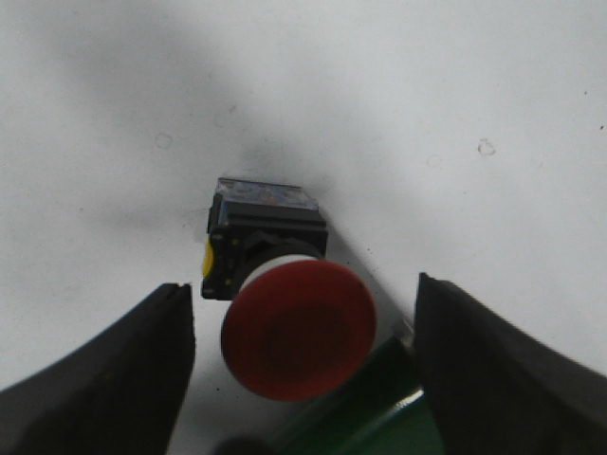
### Which one's further back, the red button located at (299, 327) or the white tabletop located at (427, 85)? Reply in plain English.
The white tabletop, by depth.

### How far apart are the red button located at (299, 327) and the white tabletop located at (427, 85) in real space, point to point in centimetres? Reply in plain English.
About 11.2 centimeters apart.

### Distance of the surface at (220, 430) from the lens in centimetres? Reply in plain English.
Depth: 21.3 centimeters.

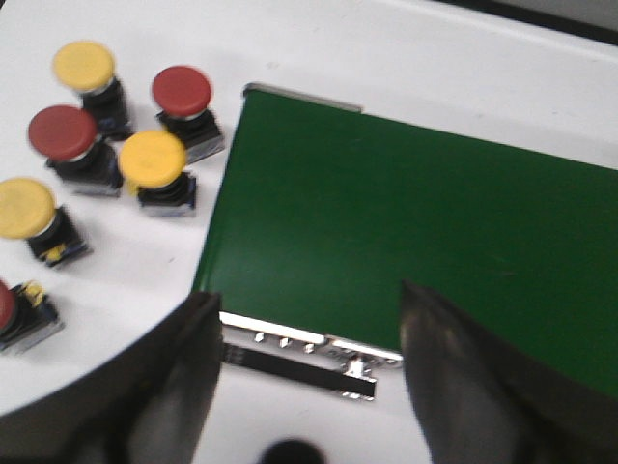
### Which one's further back, the white table located at (463, 49) or the yellow button located at (151, 159)? Reply in plain English.
The white table, by depth.

### How far apart are the yellow button located at (151, 159) and the surface at (256, 48) in real space, point to point in centimetres? Reply in plain English.
About 17.4 centimeters apart.

### Distance of the red button located at (182, 89) from the lens in centimetres? Reply in plain English.
Depth: 30.6 centimeters.

